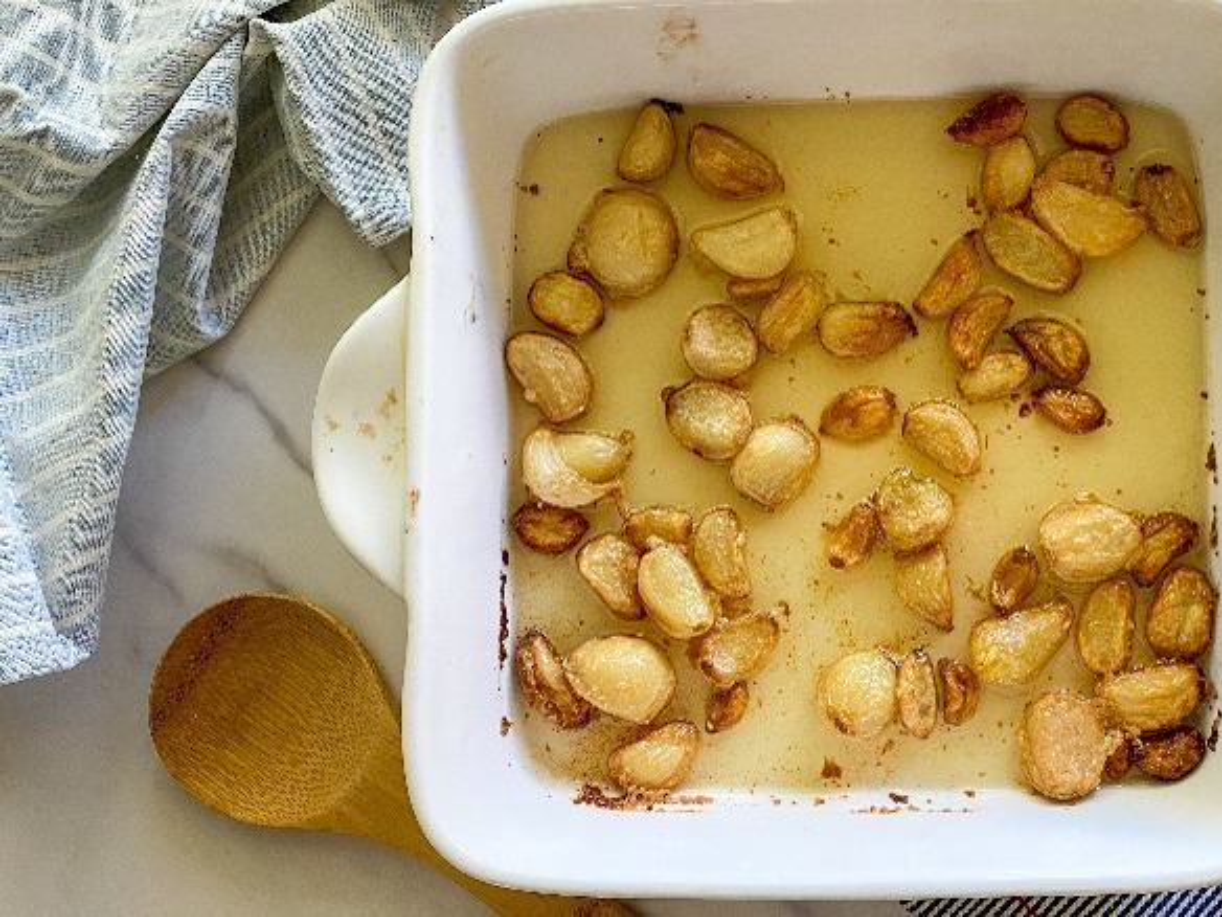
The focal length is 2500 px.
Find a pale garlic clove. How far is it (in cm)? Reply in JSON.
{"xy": [1153, 696], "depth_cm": 61.9}
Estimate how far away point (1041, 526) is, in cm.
62.7
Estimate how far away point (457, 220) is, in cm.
60.9
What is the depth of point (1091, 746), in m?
0.620
